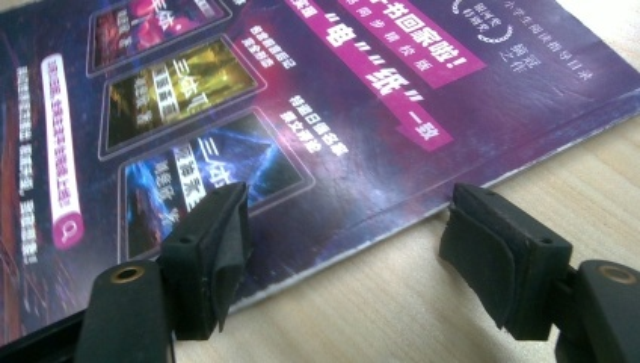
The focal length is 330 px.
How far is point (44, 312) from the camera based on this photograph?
0.346 feet

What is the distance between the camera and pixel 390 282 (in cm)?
10.5

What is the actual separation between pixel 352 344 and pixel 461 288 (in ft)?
0.12

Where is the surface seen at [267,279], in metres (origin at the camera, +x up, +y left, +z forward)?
(-0.031, 0.016, 0.103)

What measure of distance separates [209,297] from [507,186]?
0.10 m

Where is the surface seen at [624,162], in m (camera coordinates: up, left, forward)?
(0.006, -0.105, 0.112)

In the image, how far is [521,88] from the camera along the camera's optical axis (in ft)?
0.41

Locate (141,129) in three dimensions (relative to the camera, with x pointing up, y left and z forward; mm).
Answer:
(21, 71, 131)

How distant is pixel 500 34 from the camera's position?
0.14 m

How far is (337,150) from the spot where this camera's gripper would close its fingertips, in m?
0.02

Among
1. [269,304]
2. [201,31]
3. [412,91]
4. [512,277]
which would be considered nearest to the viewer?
[512,277]

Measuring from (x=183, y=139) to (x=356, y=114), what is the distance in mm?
68

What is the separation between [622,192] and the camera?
0.356 ft

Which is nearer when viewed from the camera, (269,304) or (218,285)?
(218,285)

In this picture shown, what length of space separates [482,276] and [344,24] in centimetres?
11.6

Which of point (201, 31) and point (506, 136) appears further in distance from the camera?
point (201, 31)

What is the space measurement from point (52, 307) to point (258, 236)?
72 mm

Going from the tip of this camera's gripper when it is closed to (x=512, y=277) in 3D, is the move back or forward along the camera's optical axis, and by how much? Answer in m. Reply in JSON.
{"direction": "back", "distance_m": 0.046}

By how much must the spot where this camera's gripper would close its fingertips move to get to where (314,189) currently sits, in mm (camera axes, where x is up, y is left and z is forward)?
(4, 10, 1)

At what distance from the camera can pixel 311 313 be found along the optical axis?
0.10m

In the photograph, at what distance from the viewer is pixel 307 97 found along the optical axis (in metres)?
0.13

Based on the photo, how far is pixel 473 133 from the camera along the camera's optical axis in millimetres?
117

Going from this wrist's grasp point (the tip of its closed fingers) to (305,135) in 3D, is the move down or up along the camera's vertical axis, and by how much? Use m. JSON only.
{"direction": "up", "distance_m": 0.024}

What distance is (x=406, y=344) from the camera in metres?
0.10

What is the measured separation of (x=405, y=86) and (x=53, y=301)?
0.14 m

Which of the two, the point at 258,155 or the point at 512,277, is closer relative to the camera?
the point at 512,277

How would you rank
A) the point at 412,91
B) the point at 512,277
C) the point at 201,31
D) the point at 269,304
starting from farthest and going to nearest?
the point at 201,31 > the point at 412,91 > the point at 269,304 > the point at 512,277
